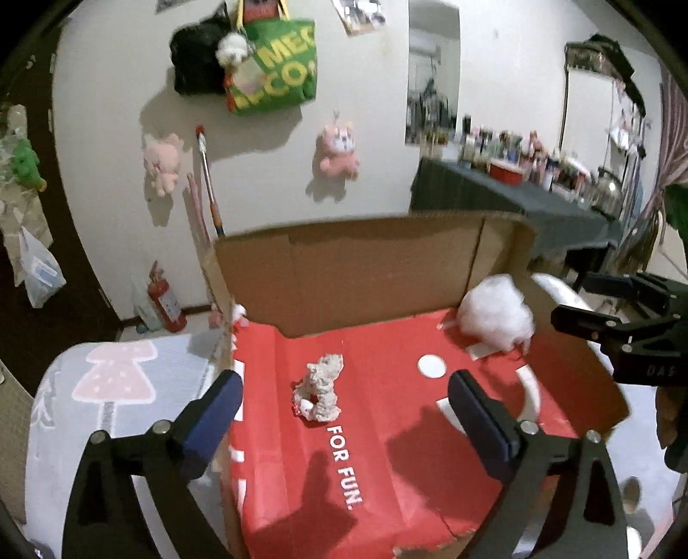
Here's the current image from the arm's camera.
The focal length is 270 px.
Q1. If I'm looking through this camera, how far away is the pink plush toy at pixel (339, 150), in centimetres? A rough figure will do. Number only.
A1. 94

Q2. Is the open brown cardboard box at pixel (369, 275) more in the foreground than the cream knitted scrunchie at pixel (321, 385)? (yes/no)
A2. no

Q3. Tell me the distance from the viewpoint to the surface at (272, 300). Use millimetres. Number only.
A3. 261

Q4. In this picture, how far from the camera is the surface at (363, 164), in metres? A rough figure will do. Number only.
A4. 1.10

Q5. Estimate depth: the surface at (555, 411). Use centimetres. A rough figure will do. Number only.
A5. 21

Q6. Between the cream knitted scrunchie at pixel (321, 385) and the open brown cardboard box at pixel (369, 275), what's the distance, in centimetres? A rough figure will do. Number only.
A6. 12

